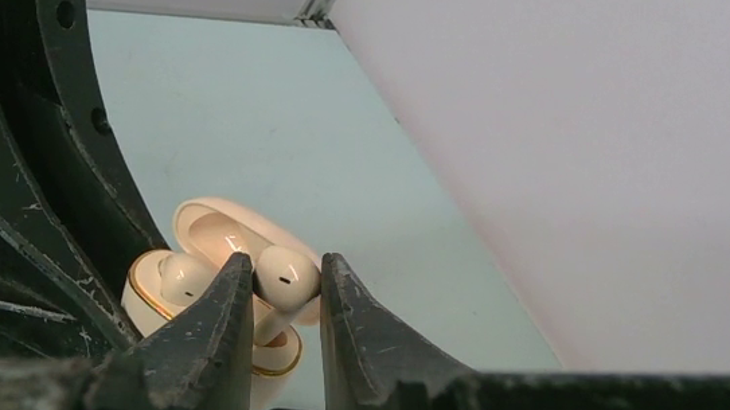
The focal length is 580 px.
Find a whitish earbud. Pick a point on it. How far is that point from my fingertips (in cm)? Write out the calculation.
Where the fingertips would meet: at (286, 266), depth ≈ 14.9 cm
Whitish earbud: at (287, 276), depth ≈ 13.9 cm
Ahead = object depth - fingertip depth = 13.9 - 14.9 = -1.0 cm
Right of the fingertips ≈ 0.0 cm
Down from the fingertips ≈ 0.1 cm
Total distance = √(ahead² + right² + down²) = √((-1.0)² + 0.0² + 0.1²) = 1.0 cm
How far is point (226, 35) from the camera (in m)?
0.799
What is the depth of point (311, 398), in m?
0.520
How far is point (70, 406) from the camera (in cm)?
3.3
